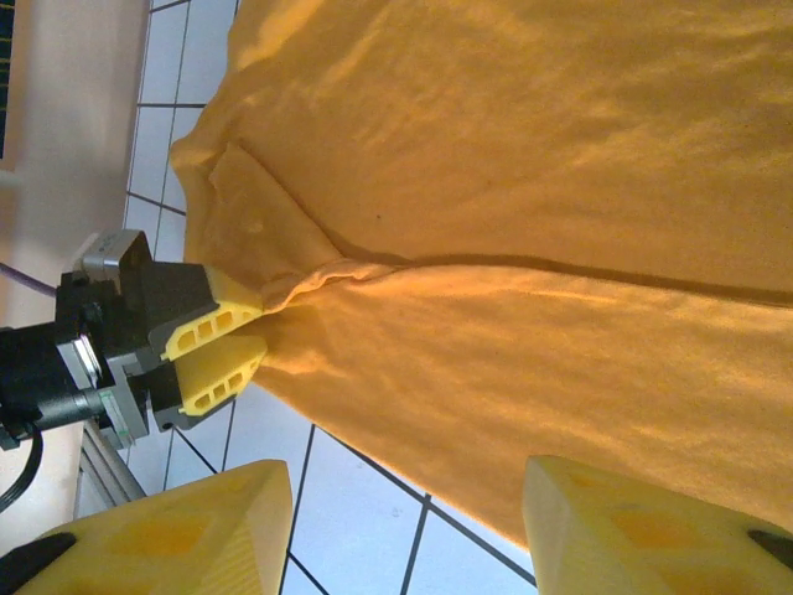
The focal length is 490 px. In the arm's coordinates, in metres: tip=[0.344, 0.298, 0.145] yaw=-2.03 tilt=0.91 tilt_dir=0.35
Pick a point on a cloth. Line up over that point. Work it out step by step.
Cloth: pixel (504, 216)
Spot straight below the gripper: (631, 417)
Error right in the image ≈ -0.047 m
Error up in the image ≈ 0.087 m
Image right, in the arm's axes = (cos(yaw), sin(yaw)) = (cos(-2.03), sin(-2.03)) = (-0.443, -0.896)
Image up, in the arm's axes = (-sin(yaw), cos(yaw)) = (0.896, -0.443)
Move = error right × image right + error up × image up = -0.047 × (-0.443, -0.896) + 0.087 × (0.896, -0.443) = (0.099, 0.004) m
Goal = tip + move = (0.344, 0.298) + (0.099, 0.004) = (0.443, 0.302) m
Distance to move = √(0.099² + 0.004²) = 0.099 m
Lined up to begin with (within 0.02 m)? 0.099 ≥ 0.02, so no
